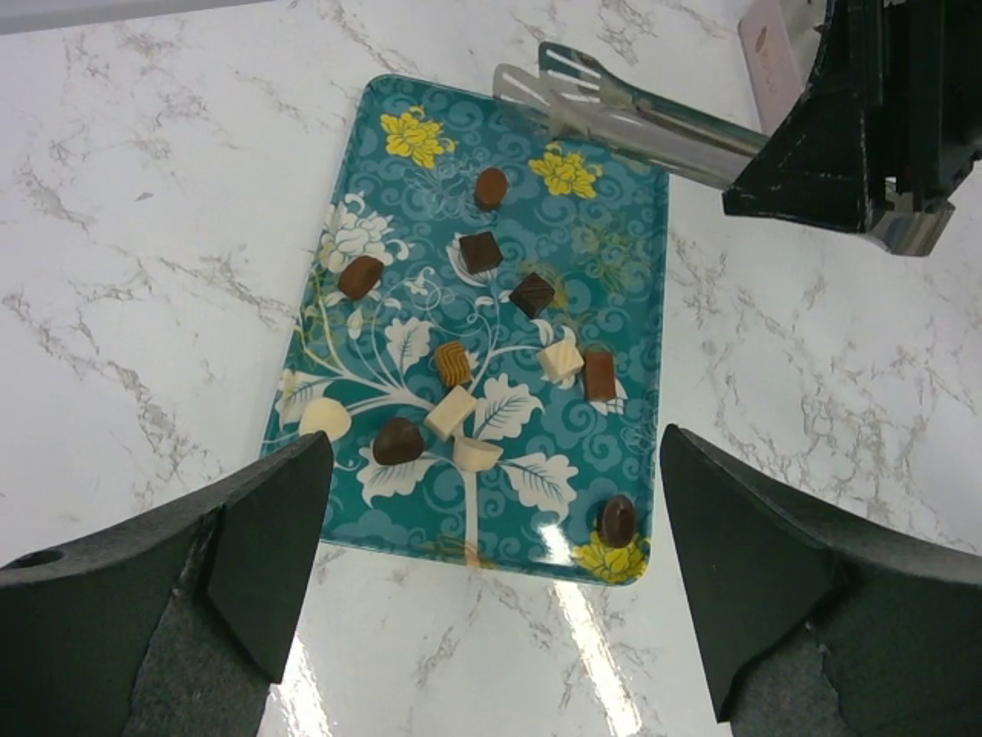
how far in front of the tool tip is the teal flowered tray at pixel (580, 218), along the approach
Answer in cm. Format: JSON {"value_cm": 33.3}
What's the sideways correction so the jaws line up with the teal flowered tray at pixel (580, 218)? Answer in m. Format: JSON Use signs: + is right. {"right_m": 0.069}
